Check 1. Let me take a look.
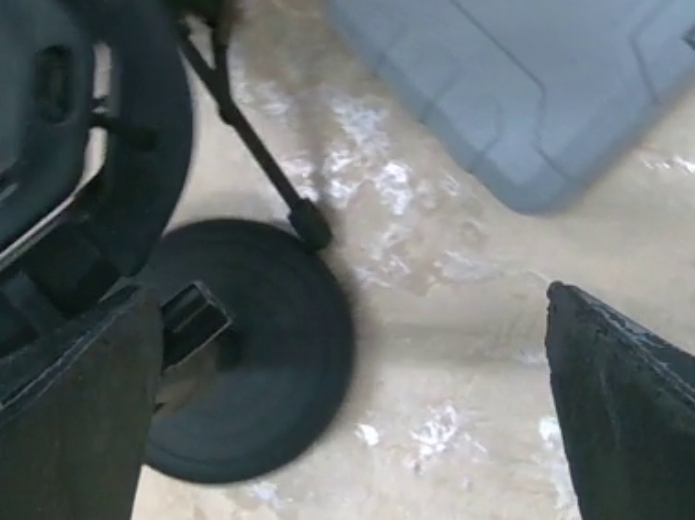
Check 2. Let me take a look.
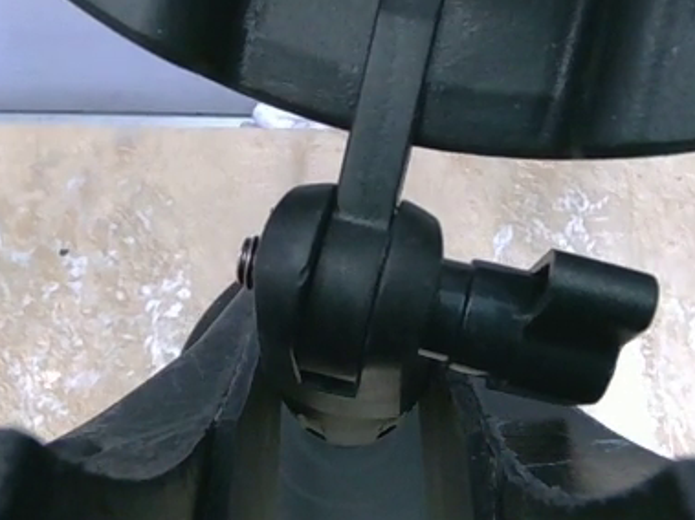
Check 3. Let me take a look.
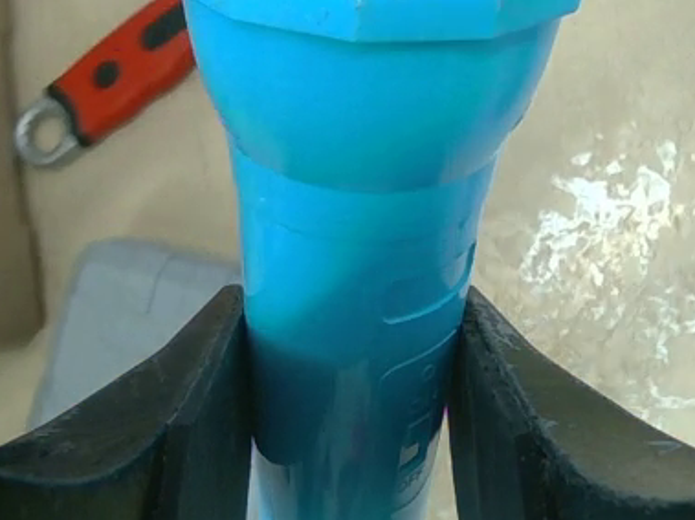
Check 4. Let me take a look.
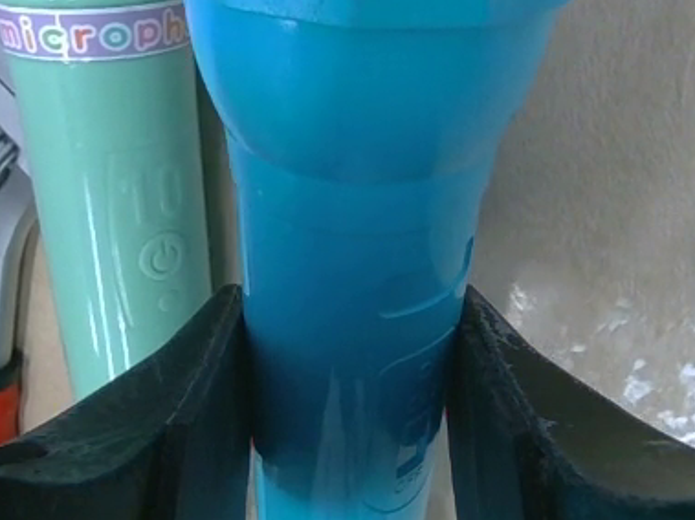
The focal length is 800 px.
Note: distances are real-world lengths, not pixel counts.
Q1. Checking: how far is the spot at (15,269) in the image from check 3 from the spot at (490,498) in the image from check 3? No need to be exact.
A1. Around 287 millimeters.

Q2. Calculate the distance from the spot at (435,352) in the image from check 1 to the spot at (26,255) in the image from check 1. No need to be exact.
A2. Around 193 millimeters.

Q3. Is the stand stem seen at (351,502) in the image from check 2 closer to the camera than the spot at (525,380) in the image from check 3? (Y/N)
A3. N.

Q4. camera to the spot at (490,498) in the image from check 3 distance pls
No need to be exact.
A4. Around 95 millimeters.

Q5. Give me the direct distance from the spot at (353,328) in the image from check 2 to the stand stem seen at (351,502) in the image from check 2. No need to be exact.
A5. Around 163 millimeters.

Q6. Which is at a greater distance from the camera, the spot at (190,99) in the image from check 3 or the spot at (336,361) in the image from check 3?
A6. The spot at (190,99) in the image from check 3.

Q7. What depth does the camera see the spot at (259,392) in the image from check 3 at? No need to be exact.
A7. Around 122 millimeters.

